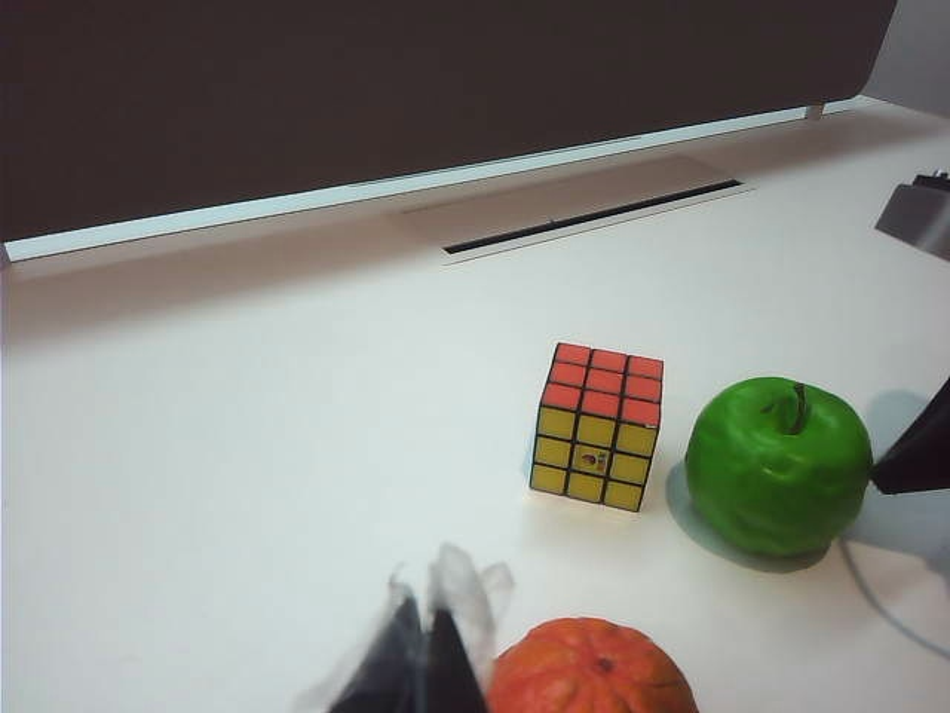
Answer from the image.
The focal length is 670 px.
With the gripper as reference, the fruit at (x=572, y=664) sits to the right.
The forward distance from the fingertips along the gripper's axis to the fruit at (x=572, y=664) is 6.7 cm.
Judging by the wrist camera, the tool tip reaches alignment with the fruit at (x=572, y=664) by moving down.
